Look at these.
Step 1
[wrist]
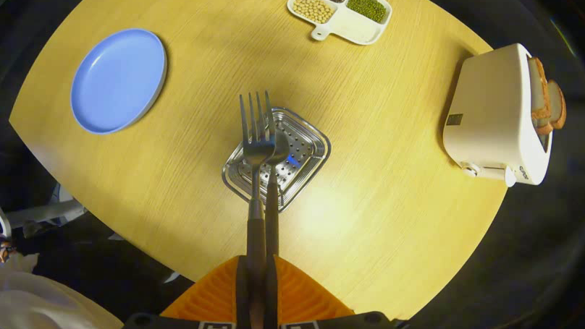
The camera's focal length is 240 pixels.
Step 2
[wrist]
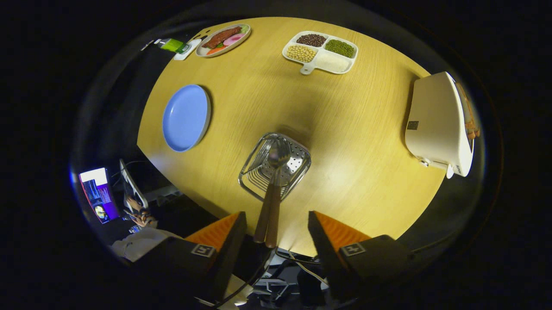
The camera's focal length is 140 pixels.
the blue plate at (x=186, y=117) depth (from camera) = 31.5 cm.
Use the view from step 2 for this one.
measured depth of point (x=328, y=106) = 24.2 cm.
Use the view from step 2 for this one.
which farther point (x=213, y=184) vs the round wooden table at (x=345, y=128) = Point (x=213, y=184).
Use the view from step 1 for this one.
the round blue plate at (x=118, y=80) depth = 29.4 cm.
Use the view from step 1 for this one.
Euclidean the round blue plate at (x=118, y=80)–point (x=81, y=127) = 12.5 cm.
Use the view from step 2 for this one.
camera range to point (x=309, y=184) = 27.1 cm.
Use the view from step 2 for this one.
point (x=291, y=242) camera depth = 30.9 cm.
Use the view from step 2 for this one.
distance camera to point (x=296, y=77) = 24.6 cm.
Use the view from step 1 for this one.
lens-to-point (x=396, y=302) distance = 33.2 cm.
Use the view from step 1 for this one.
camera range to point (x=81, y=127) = 29.7 cm.
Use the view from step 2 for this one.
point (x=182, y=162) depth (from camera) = 34.8 cm.
